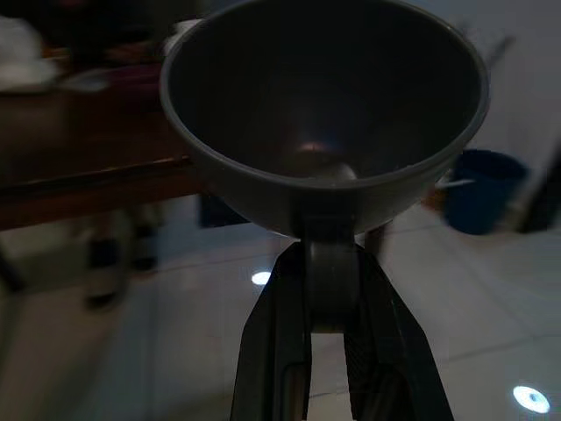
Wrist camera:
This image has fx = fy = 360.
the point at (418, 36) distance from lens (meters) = 0.114
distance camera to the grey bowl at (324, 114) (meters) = 0.156
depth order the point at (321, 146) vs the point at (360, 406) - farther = point at (321, 146)
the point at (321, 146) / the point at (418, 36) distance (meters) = 0.062
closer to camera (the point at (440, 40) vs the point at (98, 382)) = point at (440, 40)
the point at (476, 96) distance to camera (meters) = 0.090
